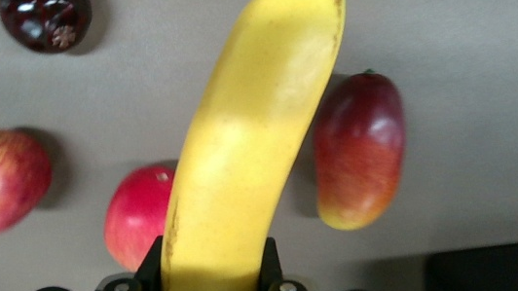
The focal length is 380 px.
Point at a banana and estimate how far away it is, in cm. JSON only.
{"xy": [268, 82], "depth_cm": 10.7}
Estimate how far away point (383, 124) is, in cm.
25.8
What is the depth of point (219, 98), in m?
0.112
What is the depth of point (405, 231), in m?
0.334
